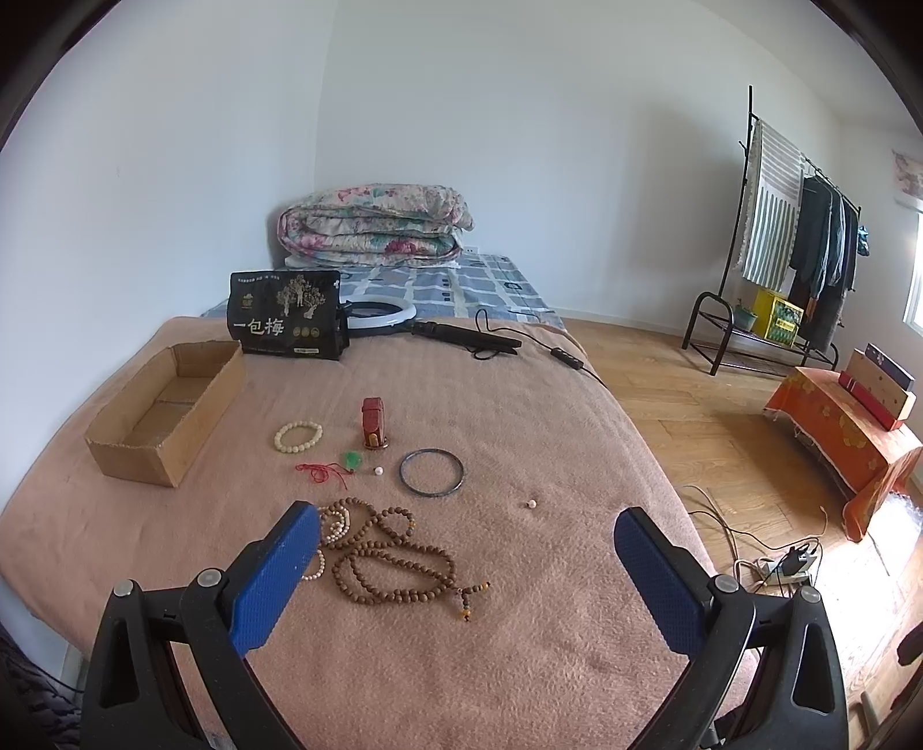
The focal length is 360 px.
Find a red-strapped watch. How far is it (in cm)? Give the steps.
Pixel: (374, 422)
Edges: (371, 397), (375, 449)
Size in the image = √((375 − 371)² + (449 − 397)²) = 52 px
Real size ≈ 5.9 cm
Distance = focal length × real size ÷ size in the image = 360 × 5.9 ÷ 52 = 40.8 cm
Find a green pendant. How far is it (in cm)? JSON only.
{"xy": [352, 460], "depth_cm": 38.2}
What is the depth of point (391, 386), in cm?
52.5
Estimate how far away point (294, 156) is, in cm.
115.0
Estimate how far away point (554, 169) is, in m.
1.486
